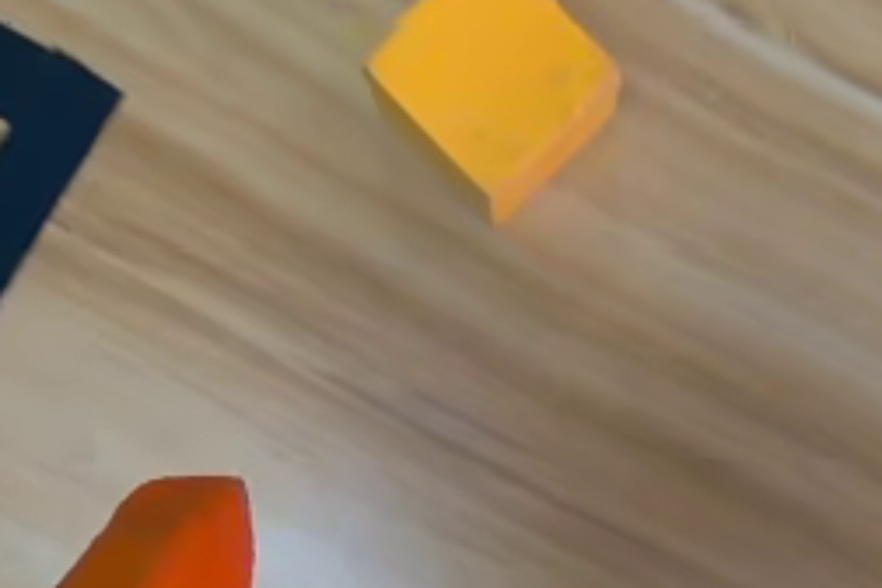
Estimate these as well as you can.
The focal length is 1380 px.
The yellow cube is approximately 4.4 centimeters in width.
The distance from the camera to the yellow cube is 28.4 centimeters.
